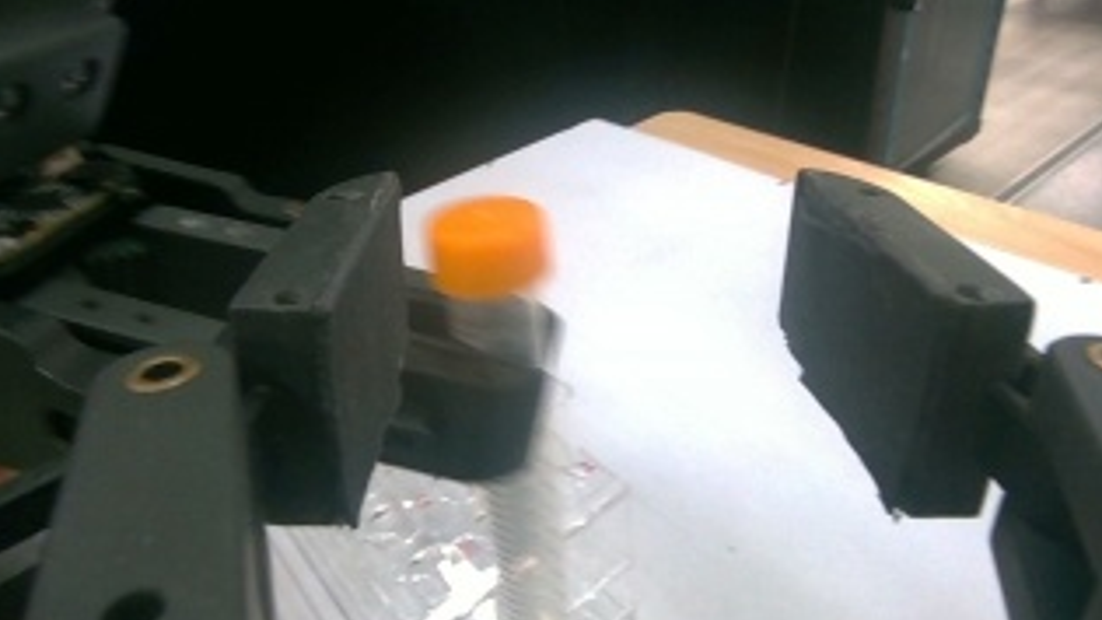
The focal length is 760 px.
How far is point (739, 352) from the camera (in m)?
0.41
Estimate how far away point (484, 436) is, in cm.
13.3
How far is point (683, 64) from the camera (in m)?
1.60
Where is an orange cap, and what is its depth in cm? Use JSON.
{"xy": [488, 229], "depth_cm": 13.1}
